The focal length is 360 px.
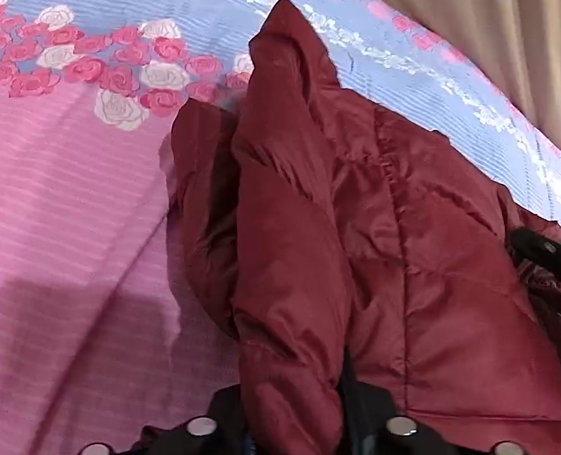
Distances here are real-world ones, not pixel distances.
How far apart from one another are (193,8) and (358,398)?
33.6 centimetres

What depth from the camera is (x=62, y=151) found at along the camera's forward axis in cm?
16.2

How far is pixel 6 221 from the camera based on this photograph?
0.129 m

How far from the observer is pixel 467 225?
0.195m

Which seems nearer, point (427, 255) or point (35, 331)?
point (35, 331)

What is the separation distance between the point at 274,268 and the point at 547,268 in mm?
214

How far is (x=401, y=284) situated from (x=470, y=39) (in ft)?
1.645

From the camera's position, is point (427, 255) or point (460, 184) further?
point (460, 184)

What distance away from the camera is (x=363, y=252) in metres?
0.157

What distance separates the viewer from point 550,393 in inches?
5.80

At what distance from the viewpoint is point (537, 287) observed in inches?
8.47

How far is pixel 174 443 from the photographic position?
0.066 m

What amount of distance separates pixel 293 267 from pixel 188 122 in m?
0.112

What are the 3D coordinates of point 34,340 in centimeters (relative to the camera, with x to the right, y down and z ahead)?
(-9.7, 4.0, 11.0)

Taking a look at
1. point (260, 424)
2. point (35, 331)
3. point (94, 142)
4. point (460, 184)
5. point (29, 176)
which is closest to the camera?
point (260, 424)

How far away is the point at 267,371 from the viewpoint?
8.7 centimetres

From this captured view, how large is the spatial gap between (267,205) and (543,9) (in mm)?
544

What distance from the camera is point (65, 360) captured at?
113 mm

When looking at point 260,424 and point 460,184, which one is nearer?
point 260,424

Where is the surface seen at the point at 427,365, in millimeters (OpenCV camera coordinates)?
(63, 58, 137)

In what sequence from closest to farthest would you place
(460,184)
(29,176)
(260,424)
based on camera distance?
(260,424)
(29,176)
(460,184)

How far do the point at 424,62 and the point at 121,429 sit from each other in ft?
1.650

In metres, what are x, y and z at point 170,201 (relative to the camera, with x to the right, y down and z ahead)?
(-0.055, -0.014, 0.174)
